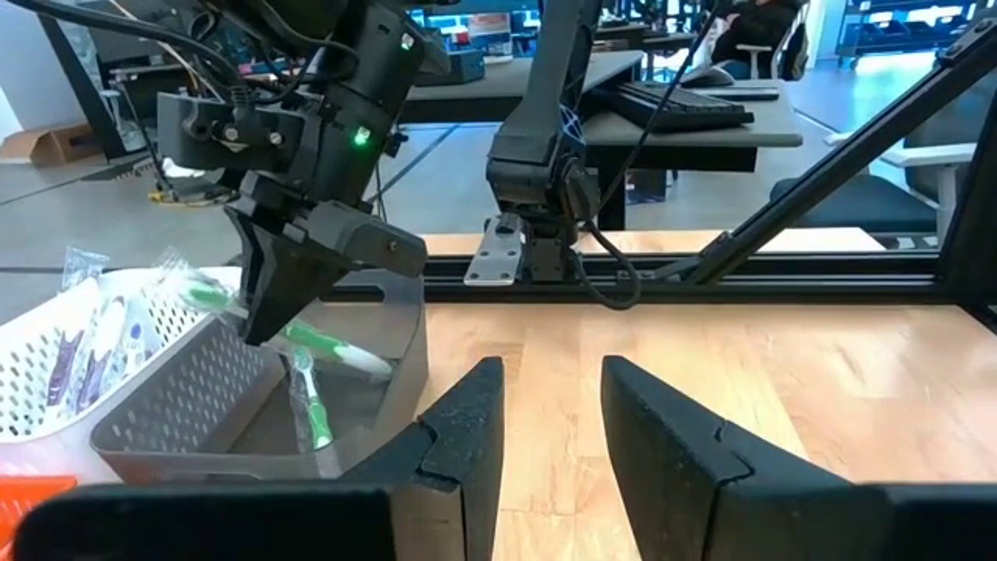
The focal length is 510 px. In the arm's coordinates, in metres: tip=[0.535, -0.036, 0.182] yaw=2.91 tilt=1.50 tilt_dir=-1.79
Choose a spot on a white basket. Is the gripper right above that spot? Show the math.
White basket: pixel (42, 451)
Going straight down, the gripper lands: below the image
Offset right in the image ≈ -0.251 m
Offset up in the image ≈ 0.103 m
Image right, in the arm's axes = (cos(yaw), sin(yaw)) = (cos(2.91), sin(2.91)) = (-0.973, 0.230)
Image up, in the arm's axes = (-sin(yaw), cos(yaw)) = (-0.230, -0.973)
Move = offset right × image right + offset up × image up = -0.251 × (-0.973, 0.230) + 0.103 × (-0.230, -0.973) = (0.221, -0.158) m
Goal = tip + move = (0.535, -0.036) + (0.221, -0.158) = (0.756, -0.194) m
Length of the move = √(0.221² + (-0.158)²) = 0.272 m
Lined up (within 0.02 m)? 0.272 ≥ 0.02, so no
